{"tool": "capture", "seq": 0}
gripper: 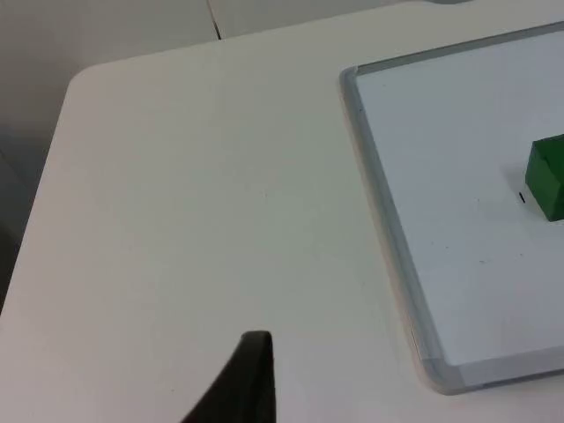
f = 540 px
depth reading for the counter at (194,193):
55.1 centimetres
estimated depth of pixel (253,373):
9.7 centimetres
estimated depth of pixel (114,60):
74.1 centimetres
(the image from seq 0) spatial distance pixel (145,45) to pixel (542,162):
52.5 centimetres
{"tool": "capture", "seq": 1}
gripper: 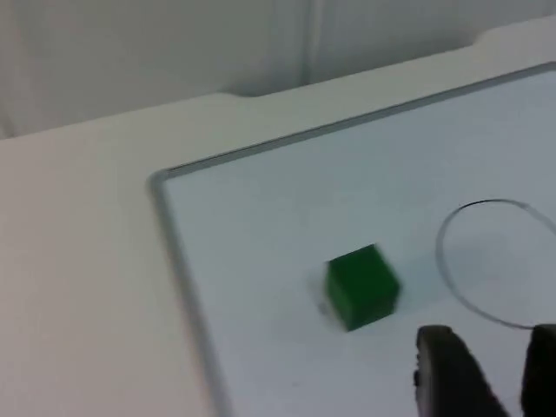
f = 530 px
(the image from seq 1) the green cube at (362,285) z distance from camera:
45.5 centimetres
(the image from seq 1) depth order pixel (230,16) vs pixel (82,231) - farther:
pixel (230,16)
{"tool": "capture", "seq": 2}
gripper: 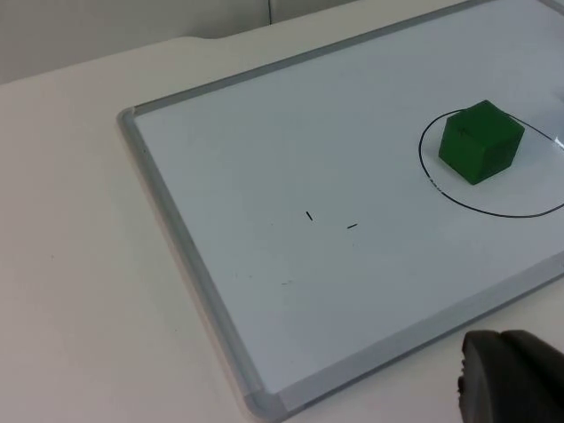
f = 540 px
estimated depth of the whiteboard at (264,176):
54.3 centimetres
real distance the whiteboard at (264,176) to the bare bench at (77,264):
19.1 centimetres
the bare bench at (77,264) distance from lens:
48.0 centimetres
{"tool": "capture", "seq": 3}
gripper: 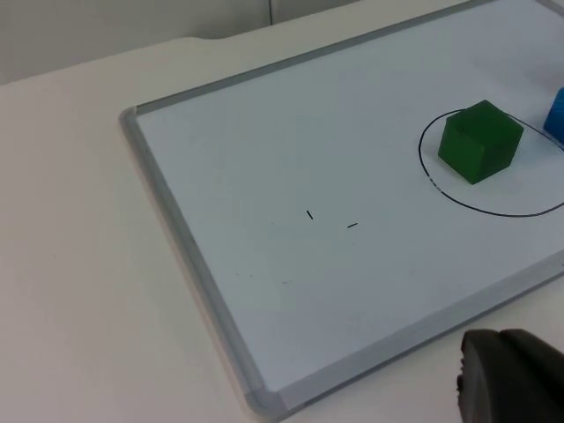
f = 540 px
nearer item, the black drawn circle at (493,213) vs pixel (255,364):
pixel (255,364)
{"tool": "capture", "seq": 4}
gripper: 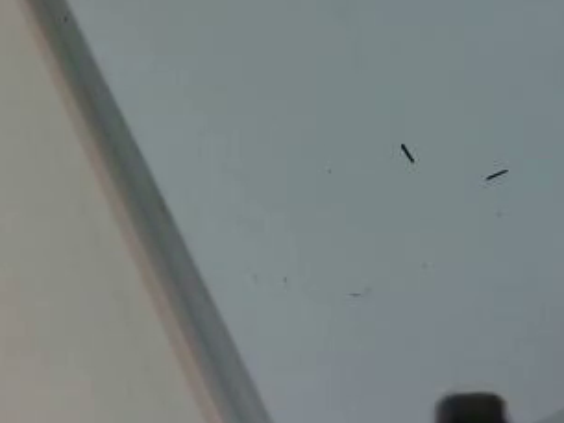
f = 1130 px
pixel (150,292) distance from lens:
47.0 centimetres
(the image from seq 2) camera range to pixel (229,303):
44.5 centimetres
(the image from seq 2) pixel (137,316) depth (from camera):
44.2 centimetres
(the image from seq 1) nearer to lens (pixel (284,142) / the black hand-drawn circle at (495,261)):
the black hand-drawn circle at (495,261)
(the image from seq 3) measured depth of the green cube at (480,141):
48.4 centimetres
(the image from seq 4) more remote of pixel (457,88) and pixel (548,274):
pixel (457,88)
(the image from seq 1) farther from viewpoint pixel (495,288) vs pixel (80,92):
pixel (80,92)
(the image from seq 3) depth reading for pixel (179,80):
65.8 centimetres
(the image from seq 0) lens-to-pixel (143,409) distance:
40.9 centimetres
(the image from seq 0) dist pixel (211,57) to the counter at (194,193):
24.5 centimetres
